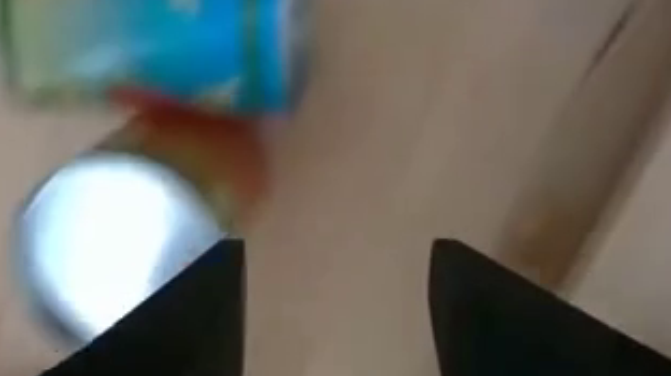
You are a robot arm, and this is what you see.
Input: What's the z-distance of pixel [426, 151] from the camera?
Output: Approximately 28.6 centimeters.
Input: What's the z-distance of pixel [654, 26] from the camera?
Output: Approximately 26.6 centimeters.
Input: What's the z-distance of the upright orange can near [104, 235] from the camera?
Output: Approximately 19.6 centimeters.
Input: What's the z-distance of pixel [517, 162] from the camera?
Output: Approximately 28.6 centimeters.
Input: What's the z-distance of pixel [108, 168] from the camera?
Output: Approximately 18.9 centimeters.
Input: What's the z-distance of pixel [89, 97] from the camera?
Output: Approximately 22.6 centimeters.
